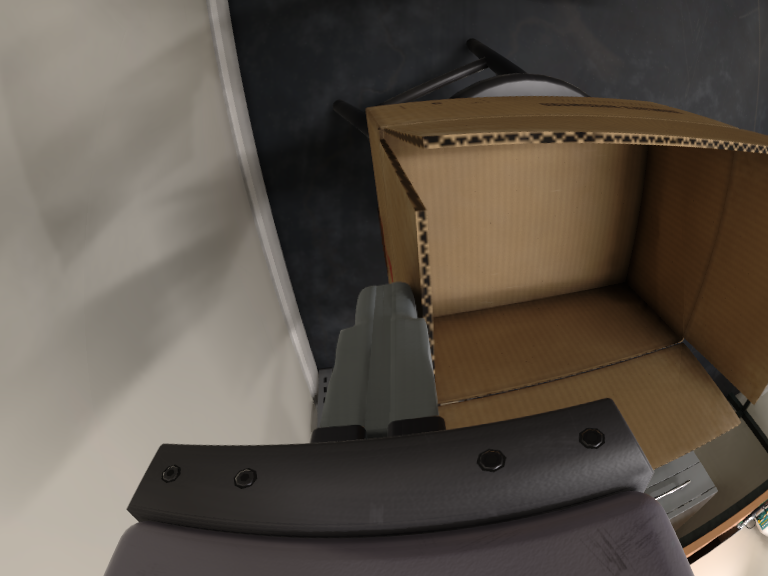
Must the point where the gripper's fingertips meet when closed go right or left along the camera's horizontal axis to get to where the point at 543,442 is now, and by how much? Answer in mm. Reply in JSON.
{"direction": "right", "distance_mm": 24}

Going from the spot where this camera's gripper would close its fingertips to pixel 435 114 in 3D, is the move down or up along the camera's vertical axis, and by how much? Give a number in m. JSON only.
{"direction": "up", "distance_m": 0.124}

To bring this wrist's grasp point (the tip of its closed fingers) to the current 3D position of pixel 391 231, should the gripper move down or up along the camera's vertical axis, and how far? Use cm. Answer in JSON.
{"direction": "up", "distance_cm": 4.5}

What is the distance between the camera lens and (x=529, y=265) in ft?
1.389

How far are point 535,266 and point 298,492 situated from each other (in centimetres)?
42.0

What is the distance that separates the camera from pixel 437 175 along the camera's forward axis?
35.7 cm

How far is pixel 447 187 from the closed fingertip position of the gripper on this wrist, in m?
0.246

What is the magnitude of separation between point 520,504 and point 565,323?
40.5cm

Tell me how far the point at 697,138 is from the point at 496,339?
0.323 meters

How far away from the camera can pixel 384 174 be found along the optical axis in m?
0.209

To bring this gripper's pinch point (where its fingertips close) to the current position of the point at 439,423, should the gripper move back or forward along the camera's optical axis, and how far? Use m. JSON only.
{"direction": "back", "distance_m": 0.077}

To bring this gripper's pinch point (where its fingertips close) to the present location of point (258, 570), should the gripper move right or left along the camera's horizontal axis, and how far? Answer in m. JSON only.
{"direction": "left", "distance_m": 0.021}

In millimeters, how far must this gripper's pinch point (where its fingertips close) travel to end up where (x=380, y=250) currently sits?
755

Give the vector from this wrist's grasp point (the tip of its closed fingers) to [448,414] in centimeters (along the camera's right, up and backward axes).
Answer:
(5.5, -10.3, -17.4)

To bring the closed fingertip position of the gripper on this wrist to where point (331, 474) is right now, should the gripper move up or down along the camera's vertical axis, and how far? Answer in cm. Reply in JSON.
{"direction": "down", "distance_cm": 2.1}

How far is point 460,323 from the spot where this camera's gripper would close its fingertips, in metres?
0.294

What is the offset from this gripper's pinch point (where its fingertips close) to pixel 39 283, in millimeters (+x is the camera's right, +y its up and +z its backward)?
(-231, 14, -27)

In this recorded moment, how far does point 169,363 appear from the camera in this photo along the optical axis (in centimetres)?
34.3

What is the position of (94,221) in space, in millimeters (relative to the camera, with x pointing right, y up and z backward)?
(-238, 55, -248)

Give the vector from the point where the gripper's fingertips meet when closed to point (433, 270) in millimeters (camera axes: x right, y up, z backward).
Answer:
(51, 30, -261)
